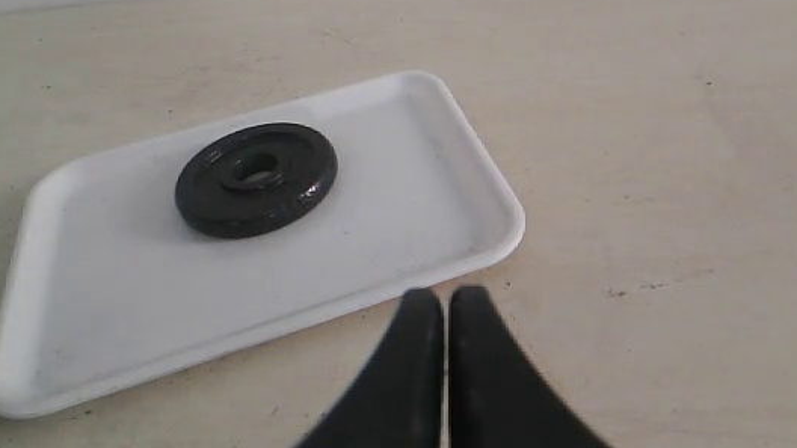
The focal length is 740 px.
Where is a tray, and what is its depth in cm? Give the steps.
Location: (423, 246)
Endpoints: (0, 307), (483, 146)
Size in pixels = sqrt((483 - 0)^2 + (307 - 146)^2) = 509 px
Physical size: about 26.6 cm
Depth = focal length * physical size / size in pixels = 740 * 26.6 / 509 = 38.7 cm
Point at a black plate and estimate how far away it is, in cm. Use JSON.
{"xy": [255, 178], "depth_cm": 44.4}
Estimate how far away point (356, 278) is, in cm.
37.3
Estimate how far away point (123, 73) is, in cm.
58.4
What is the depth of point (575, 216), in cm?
38.7
